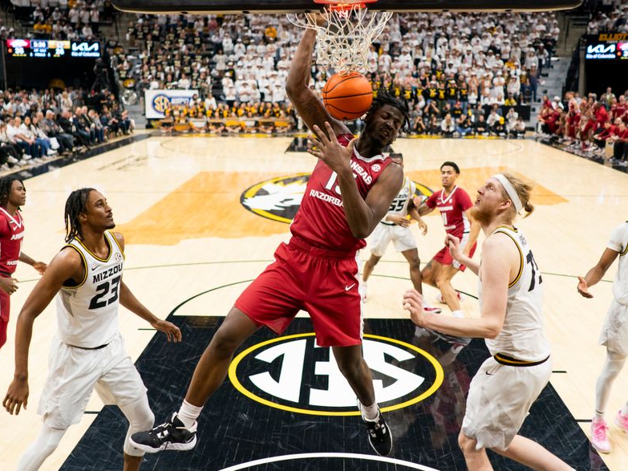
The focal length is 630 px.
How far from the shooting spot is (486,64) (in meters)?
25.9

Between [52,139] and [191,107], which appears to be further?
[191,107]

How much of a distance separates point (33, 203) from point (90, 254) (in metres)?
9.40

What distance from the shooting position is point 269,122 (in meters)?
24.7

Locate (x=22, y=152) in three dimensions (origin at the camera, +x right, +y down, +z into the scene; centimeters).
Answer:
(-747, -211, 1623)

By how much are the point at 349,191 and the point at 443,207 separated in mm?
3645

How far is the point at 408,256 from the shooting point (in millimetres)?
6801

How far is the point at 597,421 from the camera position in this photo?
428 centimetres

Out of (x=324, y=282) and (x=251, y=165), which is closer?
(x=324, y=282)

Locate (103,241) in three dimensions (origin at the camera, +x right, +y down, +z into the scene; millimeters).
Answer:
(-1173, 36, 3523)

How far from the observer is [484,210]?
3.29 metres

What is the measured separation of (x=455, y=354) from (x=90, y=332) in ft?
11.1

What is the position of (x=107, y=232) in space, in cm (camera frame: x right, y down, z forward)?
(-121, -2, 371)

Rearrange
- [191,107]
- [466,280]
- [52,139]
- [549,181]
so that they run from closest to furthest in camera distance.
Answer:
[466,280], [549,181], [52,139], [191,107]

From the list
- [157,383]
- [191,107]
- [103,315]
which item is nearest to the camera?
[103,315]

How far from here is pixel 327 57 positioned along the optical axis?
18.2 feet

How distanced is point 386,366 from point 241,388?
1261mm

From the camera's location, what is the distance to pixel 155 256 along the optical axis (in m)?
8.67

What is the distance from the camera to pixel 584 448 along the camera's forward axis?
4.22m

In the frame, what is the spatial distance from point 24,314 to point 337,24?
3.20m

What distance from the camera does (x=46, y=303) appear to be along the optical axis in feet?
10.4

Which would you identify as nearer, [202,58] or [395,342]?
[395,342]

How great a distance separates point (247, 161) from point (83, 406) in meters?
14.1
